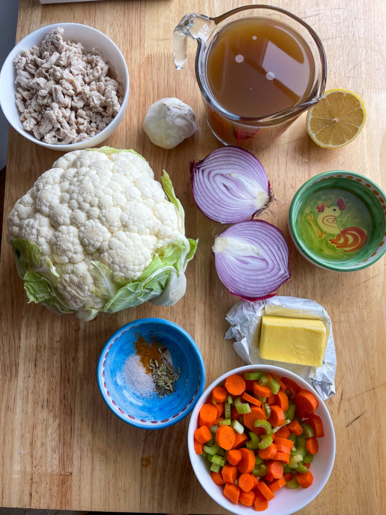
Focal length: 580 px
Q1. How far does the foil butter wrapper lie from the point of view of this shot?
A1. 24.2 inches

Q2. Tell me the distance from the viewpoint to the halved red onion located at (x=252, y=259).
A2. 24.2 inches

Q3. Is the gap between the camera and the surface at (x=286, y=175) smaller than 46 inches?
A3. yes

Q4. Depth reading at the shredded cooked turkey?
A4. 23.0 inches

Q5. i need the depth for the glass measuring cup
A5. 21.5 inches

Q6. Quick one: depth of the block of butter?
A6. 23.7 inches

Q7. Where along the depth axis is the surface at (x=168, y=388), counting from the camera?
A7. 24.0 inches

